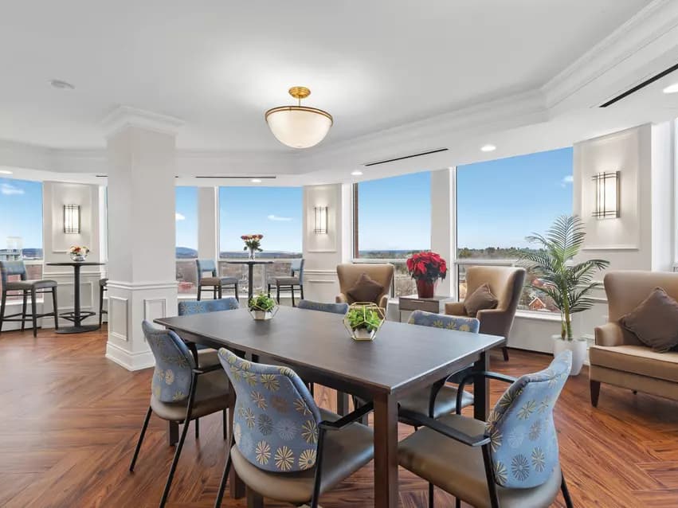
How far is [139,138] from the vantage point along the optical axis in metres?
4.10

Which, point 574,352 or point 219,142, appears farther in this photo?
point 219,142

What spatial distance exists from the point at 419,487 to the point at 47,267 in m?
6.77

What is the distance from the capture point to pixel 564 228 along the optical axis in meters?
3.98

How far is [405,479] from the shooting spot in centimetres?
211

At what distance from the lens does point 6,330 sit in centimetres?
600

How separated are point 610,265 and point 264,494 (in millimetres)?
3972

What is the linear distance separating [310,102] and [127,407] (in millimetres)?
3107

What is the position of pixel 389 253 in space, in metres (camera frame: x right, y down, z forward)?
(0.86, -0.01, 6.39)

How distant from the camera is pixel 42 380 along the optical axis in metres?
3.78

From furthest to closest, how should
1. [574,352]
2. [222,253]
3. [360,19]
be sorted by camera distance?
[222,253]
[574,352]
[360,19]

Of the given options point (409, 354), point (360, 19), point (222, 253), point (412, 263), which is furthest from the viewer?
point (222, 253)

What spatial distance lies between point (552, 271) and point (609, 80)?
5.86 feet

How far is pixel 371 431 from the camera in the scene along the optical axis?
160 centimetres

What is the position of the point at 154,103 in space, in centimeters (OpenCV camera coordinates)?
(-180, -148, 387)

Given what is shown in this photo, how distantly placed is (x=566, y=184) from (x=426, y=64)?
2.61 meters

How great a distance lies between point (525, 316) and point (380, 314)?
10.7 feet

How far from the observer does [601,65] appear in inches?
107

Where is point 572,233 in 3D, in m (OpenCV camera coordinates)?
(2.56, -0.22, 4.10)

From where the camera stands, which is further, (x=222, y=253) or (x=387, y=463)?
(x=222, y=253)

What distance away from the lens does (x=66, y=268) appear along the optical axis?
6.48 metres

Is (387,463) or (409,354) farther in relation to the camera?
(409,354)

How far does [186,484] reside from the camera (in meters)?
2.09
